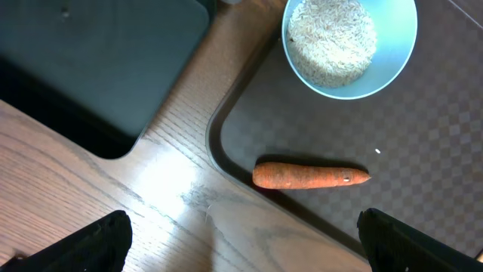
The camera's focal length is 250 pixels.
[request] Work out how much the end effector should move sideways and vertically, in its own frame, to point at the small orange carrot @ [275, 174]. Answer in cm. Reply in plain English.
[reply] The in-plane displacement from the gripper axis to the small orange carrot @ [275, 174] amounts to 3.4 cm to the right and 7.4 cm down.
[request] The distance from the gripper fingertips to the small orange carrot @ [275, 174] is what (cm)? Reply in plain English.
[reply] Distance from the fingertips to the small orange carrot: 16.1 cm.
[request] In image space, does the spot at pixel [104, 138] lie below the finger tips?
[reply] No.
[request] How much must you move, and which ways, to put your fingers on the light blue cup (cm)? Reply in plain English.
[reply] In the end effector's own frame, reaching the light blue cup takes a move of 14.0 cm to the right, 7.5 cm up and 18.3 cm forward.
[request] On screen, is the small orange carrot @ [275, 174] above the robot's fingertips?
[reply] Yes.
